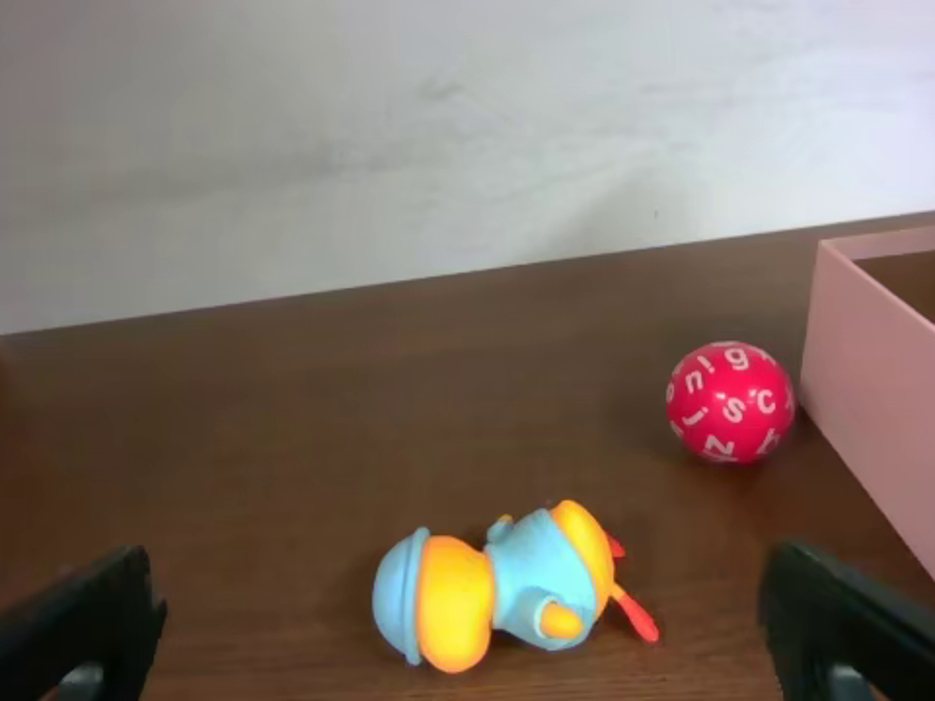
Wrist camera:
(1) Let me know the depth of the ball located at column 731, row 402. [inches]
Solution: 12.5
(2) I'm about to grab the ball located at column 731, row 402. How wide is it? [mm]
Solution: 63
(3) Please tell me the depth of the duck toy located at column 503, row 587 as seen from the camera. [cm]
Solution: 25.2
